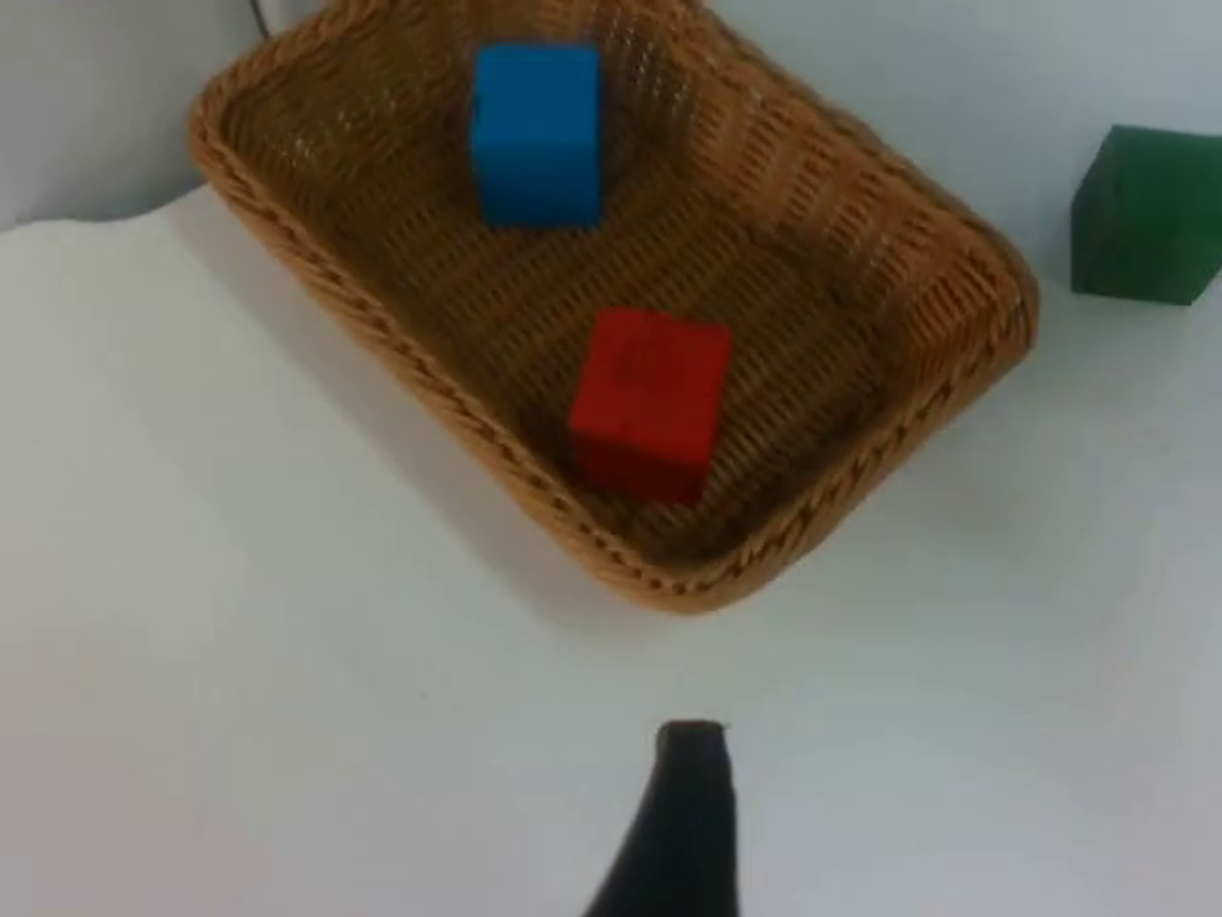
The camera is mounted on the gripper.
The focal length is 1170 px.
Edge to edge, the blue cube at pixel [537, 130] spans 5.0 cm.
Edge to edge, the red cube at pixel [650, 402] spans 4.8 cm.
In the real world, the longest dimension of the red cube at pixel [650, 402] is about 7.0 cm.
Measured from the camera, the green cube at pixel [1146, 213] is 45.1 cm away.
